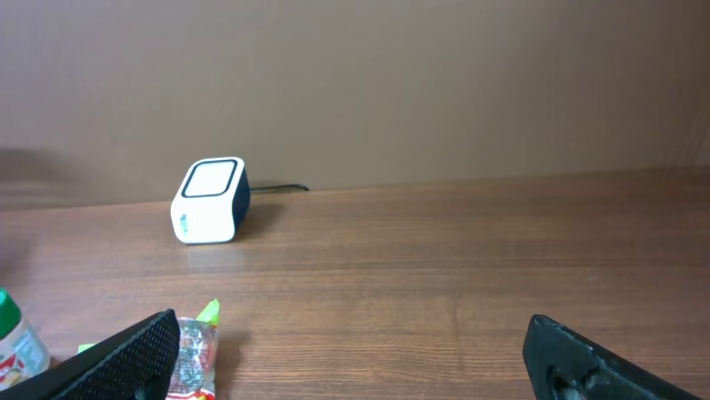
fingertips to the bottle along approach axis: 14.6 cm.
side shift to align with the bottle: Left by 27.6 cm.
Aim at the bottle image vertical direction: Down.
